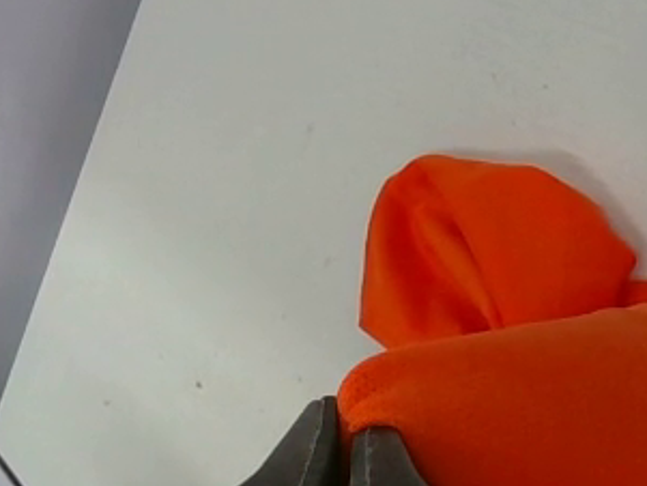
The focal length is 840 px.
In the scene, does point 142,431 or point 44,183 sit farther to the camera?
point 44,183

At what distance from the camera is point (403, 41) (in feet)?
1.838

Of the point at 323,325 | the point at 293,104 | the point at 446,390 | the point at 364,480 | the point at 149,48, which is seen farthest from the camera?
the point at 149,48

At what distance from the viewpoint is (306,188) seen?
0.600 meters

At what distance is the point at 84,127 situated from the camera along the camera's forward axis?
83.8 centimetres

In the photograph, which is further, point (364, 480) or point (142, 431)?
point (142, 431)

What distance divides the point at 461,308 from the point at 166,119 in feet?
1.207

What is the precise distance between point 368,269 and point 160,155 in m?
0.270

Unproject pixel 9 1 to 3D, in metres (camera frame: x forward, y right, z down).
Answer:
(0.746, -0.262, -0.201)

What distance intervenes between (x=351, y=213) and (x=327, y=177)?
36 mm

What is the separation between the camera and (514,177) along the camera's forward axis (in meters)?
0.447

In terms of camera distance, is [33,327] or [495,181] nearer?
[495,181]

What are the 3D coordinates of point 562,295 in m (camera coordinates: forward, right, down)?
(0.402, 0.116, 0.026)

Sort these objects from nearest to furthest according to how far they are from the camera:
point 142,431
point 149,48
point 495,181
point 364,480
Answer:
point 364,480 < point 495,181 < point 142,431 < point 149,48

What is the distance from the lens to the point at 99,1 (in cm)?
79.5

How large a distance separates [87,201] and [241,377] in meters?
0.268

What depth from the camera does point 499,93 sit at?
19.84 inches

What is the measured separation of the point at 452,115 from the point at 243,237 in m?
0.193

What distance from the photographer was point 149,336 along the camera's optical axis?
700 mm

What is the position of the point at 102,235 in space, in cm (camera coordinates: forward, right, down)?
(76.6, -19.5, -0.5)

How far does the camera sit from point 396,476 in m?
0.104

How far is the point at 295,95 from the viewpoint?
24.51 inches

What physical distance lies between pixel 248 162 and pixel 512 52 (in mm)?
228
